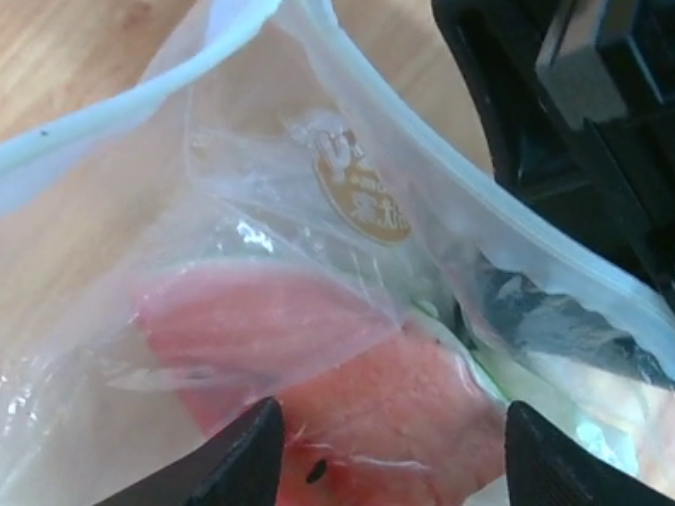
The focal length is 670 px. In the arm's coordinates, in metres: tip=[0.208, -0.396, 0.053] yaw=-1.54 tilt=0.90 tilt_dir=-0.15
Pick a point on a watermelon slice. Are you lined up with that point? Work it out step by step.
Watermelon slice: at (396, 430)
Spot straight below the gripper: (376, 415)
Gap right in the picture ≈ 0.005 m
Gap up in the picture ≈ -0.004 m
Picture right, in the arm's axes = (cos(yaw), sin(yaw)) = (cos(-1.54), sin(-1.54)) = (0.031, -1.000)
Picture up, in the arm's axes = (-sin(yaw), cos(yaw)) = (1.000, 0.031)
Move = gap right × picture right + gap up × picture up = 0.005 × (0.031, -1.000) + (-0.004) × (1.000, 0.031) = (-0.004, -0.005) m
Target = tip + move = (0.208, -0.396) + (-0.004, -0.005) = (0.204, -0.401) m
Length of the move = √((-0.004)² + (-0.005)²) = 0.006 m
Lined up (within 0.02 m)? 0.006 < 0.02, so yes
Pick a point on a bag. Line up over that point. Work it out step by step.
Bag: at (248, 227)
Spot straight below the gripper: (376, 415)
Gap right in the picture ≈ -0.033 m
Gap up in the picture ≈ 0.049 m
Picture right, in the arm's axes = (cos(yaw), sin(yaw)) = (cos(-1.54), sin(-1.54)) = (0.031, -1.000)
Picture up, in the arm's axes = (-sin(yaw), cos(yaw)) = (1.000, 0.031)
Move = gap right × picture right + gap up × picture up = -0.033 × (0.031, -1.000) + 0.049 × (1.000, 0.031) = (0.048, 0.035) m
Target = tip + move = (0.208, -0.396) + (0.048, 0.035) = (0.256, -0.361) m
Length of the move = √(0.048² + 0.035²) = 0.059 m
Lined up already (within 0.02 m)? 0.059 ≥ 0.02, so no
